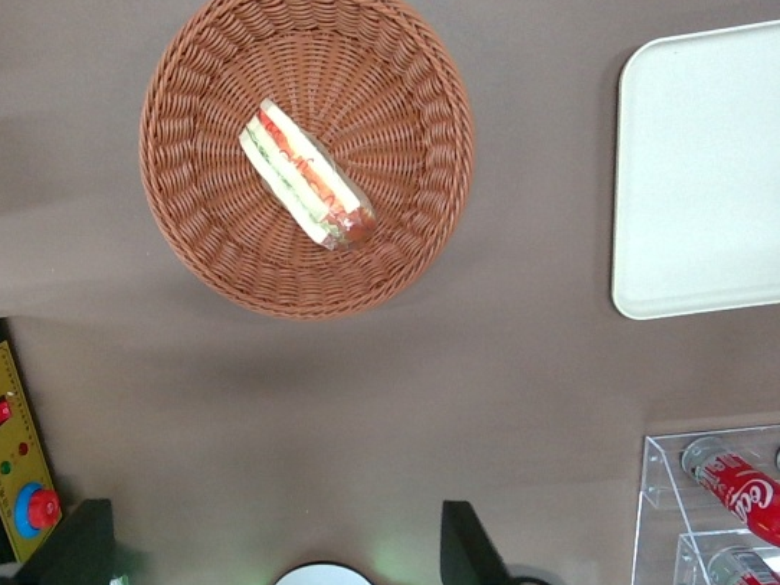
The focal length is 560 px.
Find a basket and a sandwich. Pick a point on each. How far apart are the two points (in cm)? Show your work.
Basket: pixel (206, 206), depth ~ 54.5 cm
Sandwich: pixel (307, 175), depth ~ 45.2 cm
Gap in the image plane ~ 10.1 cm
Depth gap = 54.5 - 45.2 = 9.3 cm
Total distance = sqrt(gap in the image plane**2 + depth gap**2) = sqrt(10.1**2 + 9.3**2) = 13.7 cm
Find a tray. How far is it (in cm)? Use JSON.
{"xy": [700, 177], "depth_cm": 53.8}
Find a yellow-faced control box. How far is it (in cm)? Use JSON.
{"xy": [3, 447], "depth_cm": 56.8}
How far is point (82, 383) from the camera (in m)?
0.63
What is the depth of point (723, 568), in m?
0.58
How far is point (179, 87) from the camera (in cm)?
48.5
